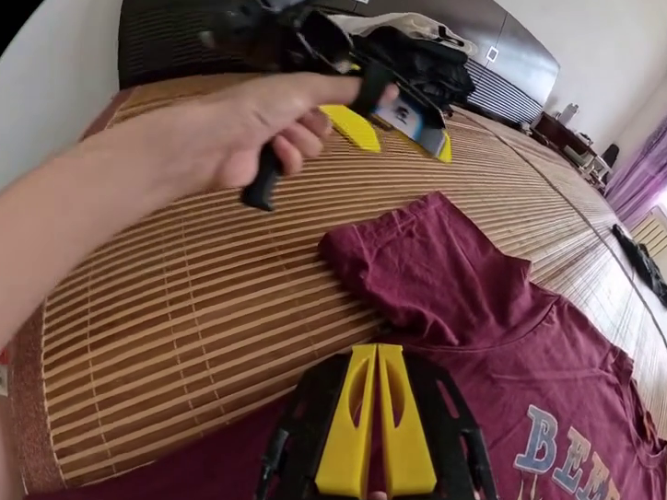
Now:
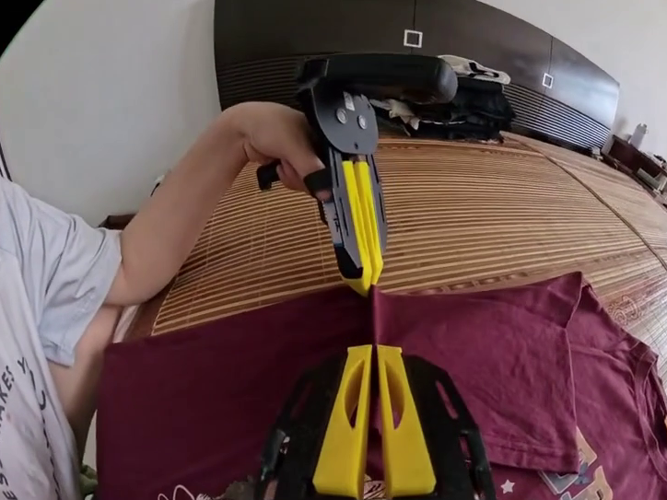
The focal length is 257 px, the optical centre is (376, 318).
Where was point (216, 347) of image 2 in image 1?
out of view
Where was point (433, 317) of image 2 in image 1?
[476, 381]
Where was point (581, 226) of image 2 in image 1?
[550, 222]
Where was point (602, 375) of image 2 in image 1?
[603, 393]
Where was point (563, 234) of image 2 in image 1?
[541, 234]
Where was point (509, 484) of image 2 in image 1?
out of view
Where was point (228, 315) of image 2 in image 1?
[180, 444]
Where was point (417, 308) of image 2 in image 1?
[458, 374]
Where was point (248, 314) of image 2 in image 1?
[217, 441]
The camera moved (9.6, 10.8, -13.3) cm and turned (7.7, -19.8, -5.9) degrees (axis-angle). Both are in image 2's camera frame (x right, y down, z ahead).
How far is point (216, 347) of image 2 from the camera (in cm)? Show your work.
In image 1: out of view, so can't triangulate
Depth by eye ≈ 27.7 cm
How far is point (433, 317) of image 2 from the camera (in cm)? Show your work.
In image 1: (476, 381)
Lens distortion: small
With the camera's turn undone = (476, 381) rotated by (-7.7, 19.8, 5.9) degrees = (598, 458)
Shift in x = 598 - 433 = 165 px
Pixels from centre = 598 - 376 = 222 px
Depth = (focal length * move right - pixels from centre * move ahead) / shift = (257 * 9.6 - 222 * (-13.3)) / 165 = (2467.2 - (-2952.6)) / 165 = 5419.8 / 165 = 32.8 cm
